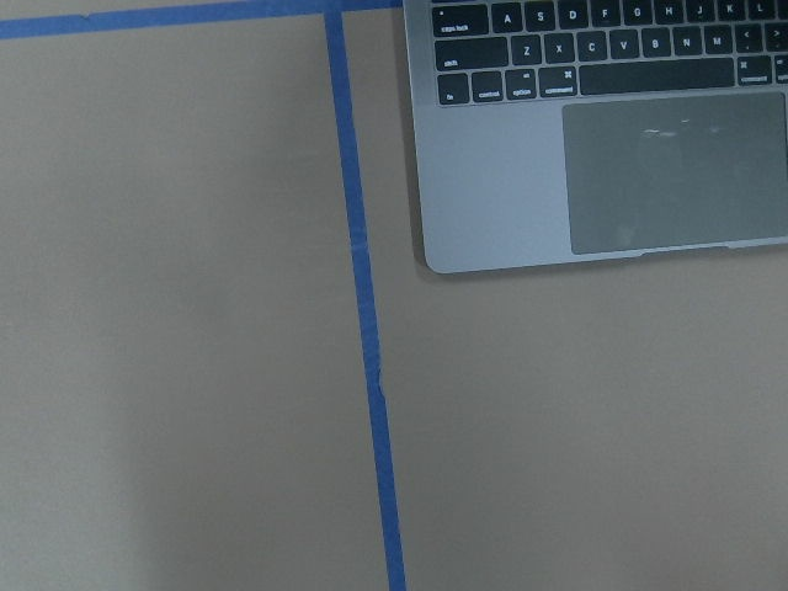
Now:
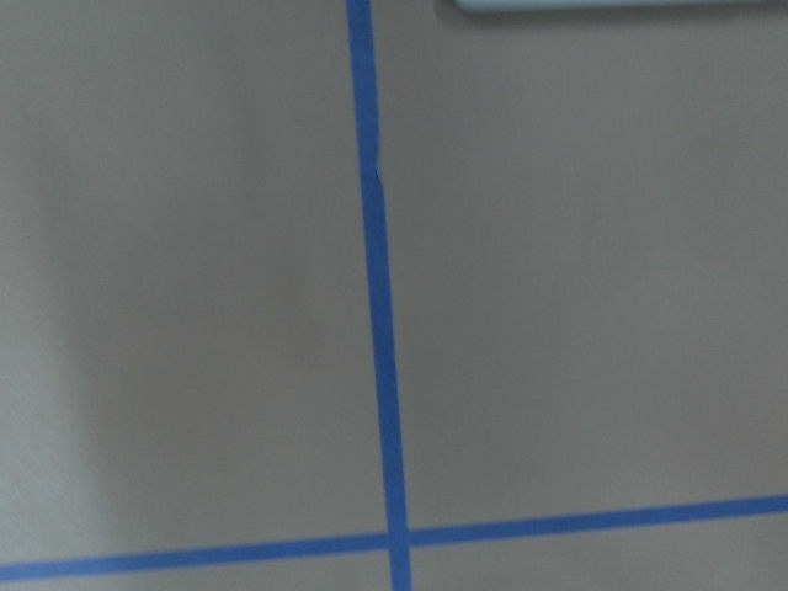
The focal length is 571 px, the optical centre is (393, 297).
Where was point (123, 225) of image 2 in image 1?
[203, 468]
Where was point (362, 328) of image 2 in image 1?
[379, 531]
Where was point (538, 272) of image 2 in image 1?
[506, 481]
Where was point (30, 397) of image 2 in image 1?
out of view
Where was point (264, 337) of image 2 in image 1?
[306, 544]
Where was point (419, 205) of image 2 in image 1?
[417, 439]
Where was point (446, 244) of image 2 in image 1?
[438, 465]
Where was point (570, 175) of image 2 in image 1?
[522, 411]
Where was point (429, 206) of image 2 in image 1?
[424, 439]
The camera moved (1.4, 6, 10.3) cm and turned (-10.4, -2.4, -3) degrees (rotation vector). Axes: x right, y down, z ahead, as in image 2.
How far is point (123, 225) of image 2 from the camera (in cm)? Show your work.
Same point in image 1: (203, 468)
Lens distortion: small
Without the rotation = (203, 468) rotated by (10.4, 2.4, 3) degrees = (230, 349)
Parallax in y = 349 - 225 = 124 px
Pixels from centre = 349 - 297 = 52 px
Depth = (focal length * move down - pixels from centre * move ahead) / parallax = (571 * 6 - 52 * 10.3) / 124 = (3426 - 535.6) / 124 = 2890.4 / 124 = 23.3 cm
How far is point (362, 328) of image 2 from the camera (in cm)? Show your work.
Same point in image 1: (379, 531)
Lens distortion: small
Without the rotation = (379, 531) rotated by (10.4, 2.4, 3) degrees = (394, 417)
Parallax in y = 417 - 328 = 89 px
Pixels from centre = 417 - 297 = 120 px
Depth = (focal length * move down - pixels from centre * move ahead) / parallax = (571 * 6 - 120 * 10.3) / 89 = (3426 - 1236) / 89 = 2190 / 89 = 24.6 cm
